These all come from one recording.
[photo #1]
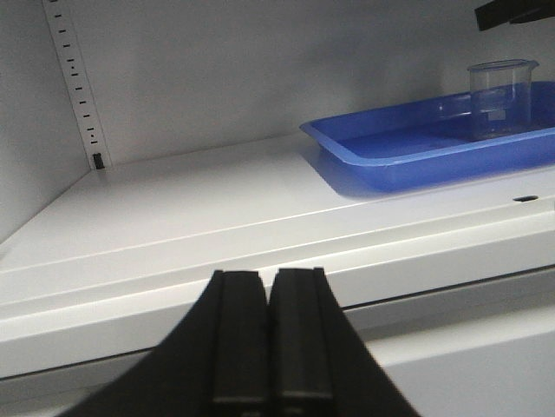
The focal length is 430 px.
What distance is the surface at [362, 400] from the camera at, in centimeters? 6.7 cm
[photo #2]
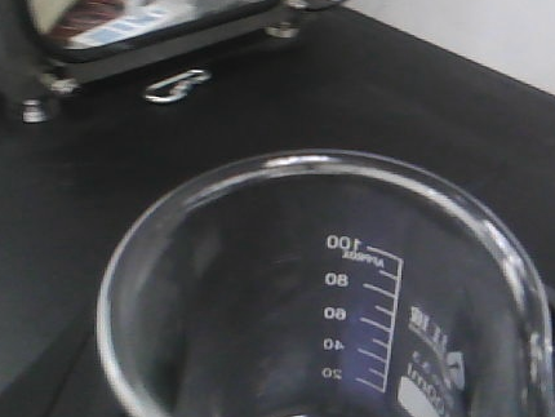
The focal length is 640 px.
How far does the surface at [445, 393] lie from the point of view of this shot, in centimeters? 11.6 cm
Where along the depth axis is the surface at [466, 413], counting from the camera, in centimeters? 10.7 cm
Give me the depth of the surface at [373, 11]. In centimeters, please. 101.1 cm
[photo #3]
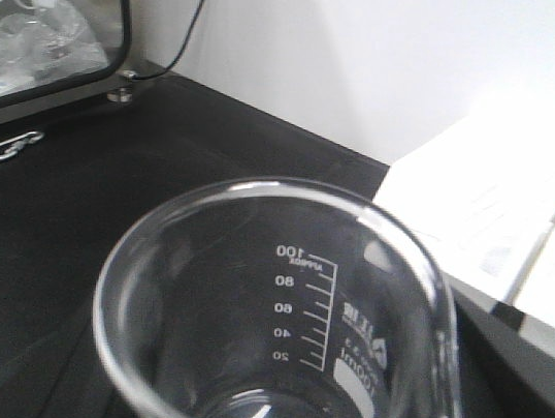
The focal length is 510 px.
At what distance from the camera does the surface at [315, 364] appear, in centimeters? 13.4 cm
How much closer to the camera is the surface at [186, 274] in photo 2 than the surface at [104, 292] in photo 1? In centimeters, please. 15.5 cm
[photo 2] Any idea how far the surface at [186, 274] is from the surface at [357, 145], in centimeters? 60.8 cm
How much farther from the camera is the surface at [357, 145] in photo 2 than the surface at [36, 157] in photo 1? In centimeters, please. 22.2 cm
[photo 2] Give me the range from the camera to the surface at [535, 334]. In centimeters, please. 9.3 cm
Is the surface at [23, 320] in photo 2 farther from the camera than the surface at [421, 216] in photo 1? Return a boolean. true
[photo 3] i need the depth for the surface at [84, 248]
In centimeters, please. 59.0 cm
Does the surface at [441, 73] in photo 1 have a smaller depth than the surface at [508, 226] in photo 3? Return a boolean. false
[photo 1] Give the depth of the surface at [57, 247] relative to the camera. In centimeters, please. 35.1 cm
